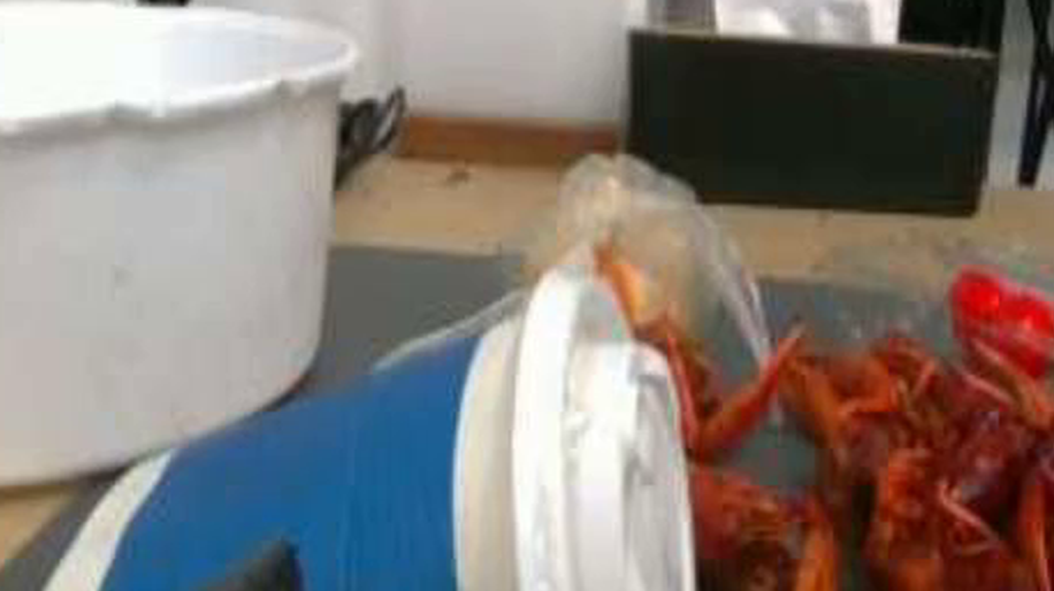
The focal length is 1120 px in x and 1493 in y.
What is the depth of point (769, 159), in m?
0.692
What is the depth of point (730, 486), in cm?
31.1
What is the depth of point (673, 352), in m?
0.400
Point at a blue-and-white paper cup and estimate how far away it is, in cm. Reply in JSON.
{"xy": [390, 571], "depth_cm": 20.2}
